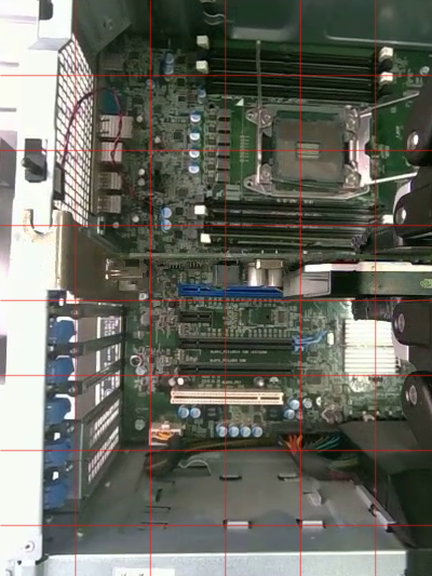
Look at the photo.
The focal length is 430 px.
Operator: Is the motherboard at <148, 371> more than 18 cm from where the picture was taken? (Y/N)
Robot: Y
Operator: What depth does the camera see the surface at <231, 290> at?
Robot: 33.6 cm
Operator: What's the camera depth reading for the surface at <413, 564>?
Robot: 18.7 cm
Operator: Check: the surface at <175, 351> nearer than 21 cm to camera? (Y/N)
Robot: N
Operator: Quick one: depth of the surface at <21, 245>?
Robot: 18.8 cm
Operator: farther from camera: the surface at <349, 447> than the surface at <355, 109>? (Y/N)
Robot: N
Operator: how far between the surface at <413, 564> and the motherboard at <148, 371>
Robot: 21.5 cm
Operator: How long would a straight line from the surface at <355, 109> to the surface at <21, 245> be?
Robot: 28.3 cm
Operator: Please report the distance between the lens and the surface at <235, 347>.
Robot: 33.5 cm
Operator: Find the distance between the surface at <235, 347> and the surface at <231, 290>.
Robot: 4.5 cm
